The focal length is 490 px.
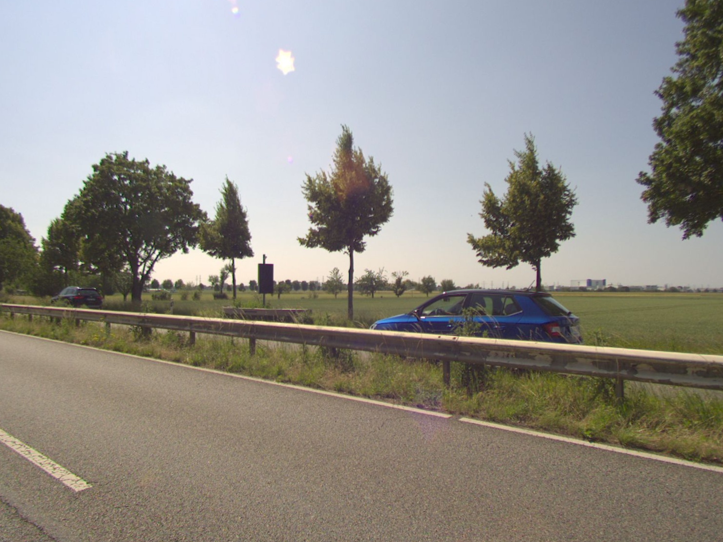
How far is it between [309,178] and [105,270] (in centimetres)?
3051

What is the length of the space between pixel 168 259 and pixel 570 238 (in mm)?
31428

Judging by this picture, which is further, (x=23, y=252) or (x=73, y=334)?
(x=23, y=252)

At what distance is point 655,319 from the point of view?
273 inches

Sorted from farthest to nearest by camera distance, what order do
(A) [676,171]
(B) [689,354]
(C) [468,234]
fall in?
(C) [468,234] → (A) [676,171] → (B) [689,354]

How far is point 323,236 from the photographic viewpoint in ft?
83.4

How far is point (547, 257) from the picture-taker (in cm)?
2055

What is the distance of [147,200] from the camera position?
1502 inches

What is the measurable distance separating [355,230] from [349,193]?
2043 mm

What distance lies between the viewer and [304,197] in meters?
26.5

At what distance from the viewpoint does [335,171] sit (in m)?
26.3

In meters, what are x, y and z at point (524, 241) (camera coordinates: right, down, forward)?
(7.00, -1.25, 21.59)

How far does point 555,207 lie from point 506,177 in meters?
2.36

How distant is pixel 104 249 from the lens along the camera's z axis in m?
40.1

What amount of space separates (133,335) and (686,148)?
1719 cm

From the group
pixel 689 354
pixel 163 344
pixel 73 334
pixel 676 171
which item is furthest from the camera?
pixel 676 171

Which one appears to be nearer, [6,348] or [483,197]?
[6,348]

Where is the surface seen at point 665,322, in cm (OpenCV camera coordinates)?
(409, 67, 689)

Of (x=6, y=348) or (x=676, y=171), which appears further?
(x=676, y=171)

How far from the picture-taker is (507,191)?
65.9 feet

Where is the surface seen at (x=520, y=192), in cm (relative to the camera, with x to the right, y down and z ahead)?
(645, -311, 2031)

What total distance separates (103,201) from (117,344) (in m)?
28.1

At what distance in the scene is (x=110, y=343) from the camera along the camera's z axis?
1110 cm
